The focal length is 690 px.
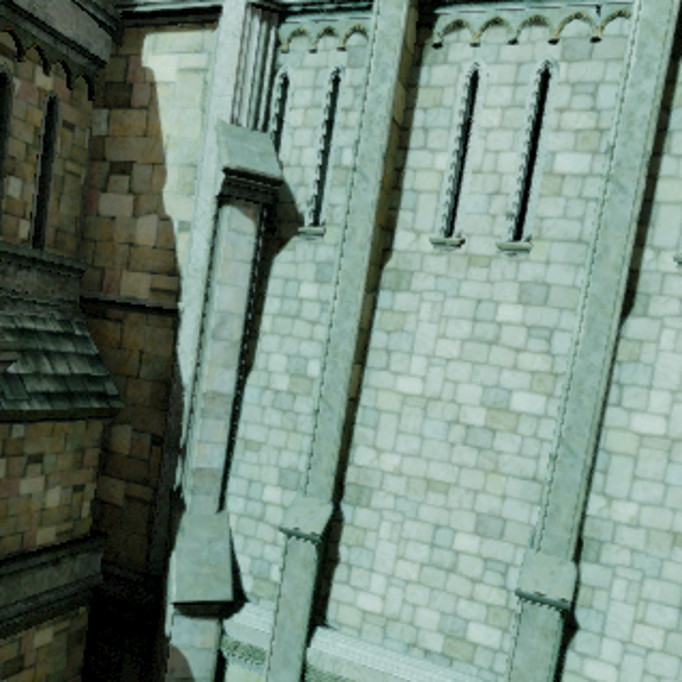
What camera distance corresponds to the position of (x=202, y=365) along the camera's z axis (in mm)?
10688

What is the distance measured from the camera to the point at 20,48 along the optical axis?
10658 millimetres

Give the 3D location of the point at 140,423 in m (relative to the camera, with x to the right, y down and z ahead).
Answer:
(-3.53, 1.50, 11.76)

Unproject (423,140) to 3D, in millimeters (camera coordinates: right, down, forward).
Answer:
(1173, -2847, 10483)

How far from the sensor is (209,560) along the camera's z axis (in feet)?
33.6

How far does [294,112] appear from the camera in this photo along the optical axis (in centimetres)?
1130

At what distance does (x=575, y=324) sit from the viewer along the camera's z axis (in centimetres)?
895

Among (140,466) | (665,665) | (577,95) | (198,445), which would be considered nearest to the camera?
(665,665)

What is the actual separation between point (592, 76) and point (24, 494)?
32.7 feet

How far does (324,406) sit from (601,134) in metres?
5.23

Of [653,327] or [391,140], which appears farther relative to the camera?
[391,140]

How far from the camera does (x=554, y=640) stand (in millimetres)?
8453

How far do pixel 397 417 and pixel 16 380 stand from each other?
221 inches

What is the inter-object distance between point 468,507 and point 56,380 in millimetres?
6543

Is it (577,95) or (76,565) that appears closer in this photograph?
(577,95)

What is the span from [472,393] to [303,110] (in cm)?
519

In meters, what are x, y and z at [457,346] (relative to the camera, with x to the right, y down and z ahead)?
(1.65, 0.14, 9.96)

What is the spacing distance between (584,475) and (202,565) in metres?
5.68

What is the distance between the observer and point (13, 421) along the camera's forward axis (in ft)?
31.3

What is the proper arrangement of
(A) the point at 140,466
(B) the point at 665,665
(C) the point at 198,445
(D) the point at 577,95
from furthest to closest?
1. (A) the point at 140,466
2. (C) the point at 198,445
3. (D) the point at 577,95
4. (B) the point at 665,665

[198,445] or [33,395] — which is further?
[198,445]

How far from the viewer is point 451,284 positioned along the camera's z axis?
10142mm

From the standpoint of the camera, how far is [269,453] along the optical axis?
423 inches
